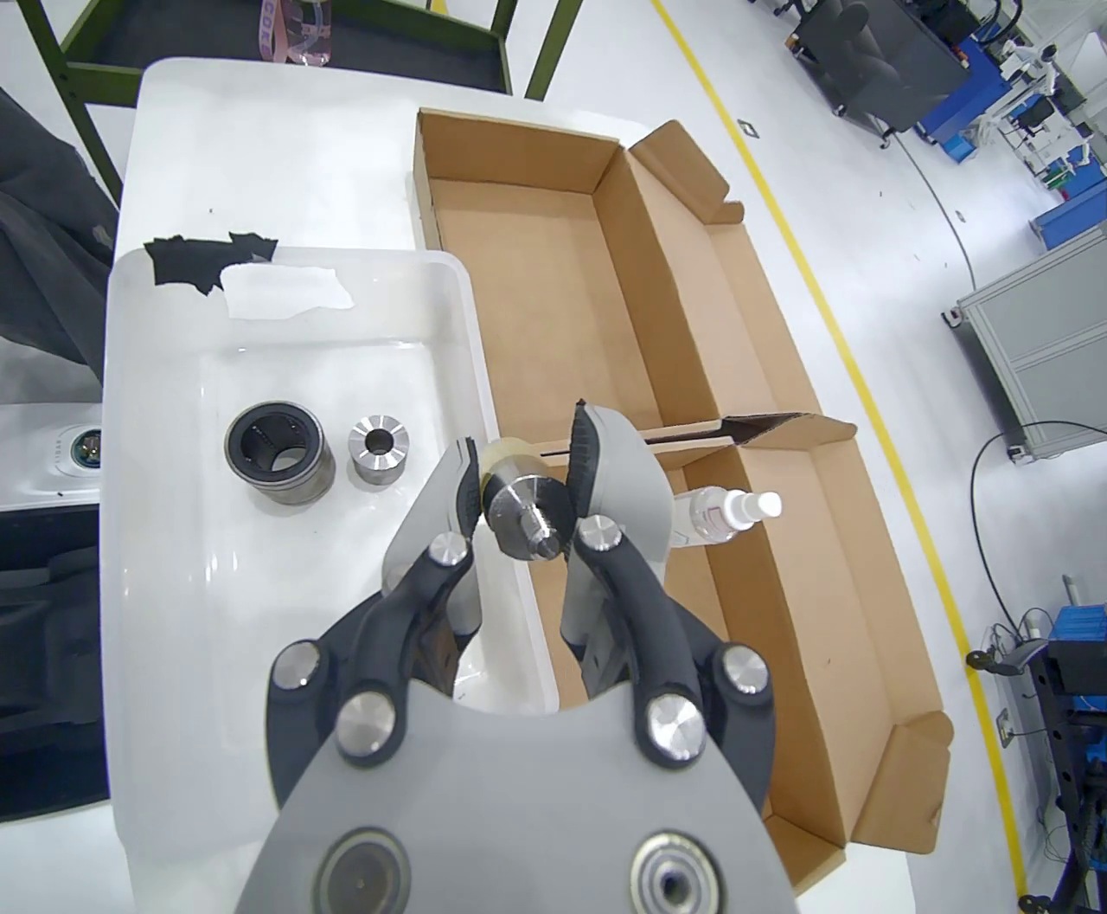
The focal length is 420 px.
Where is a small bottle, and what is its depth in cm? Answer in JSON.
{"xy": [722, 511], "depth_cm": 26.6}
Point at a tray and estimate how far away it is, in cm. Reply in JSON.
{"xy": [217, 563], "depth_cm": 26.6}
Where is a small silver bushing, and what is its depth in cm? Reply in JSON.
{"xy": [377, 448], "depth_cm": 28.6}
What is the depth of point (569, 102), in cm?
152.3
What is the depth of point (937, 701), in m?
0.411
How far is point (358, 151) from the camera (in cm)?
40.2
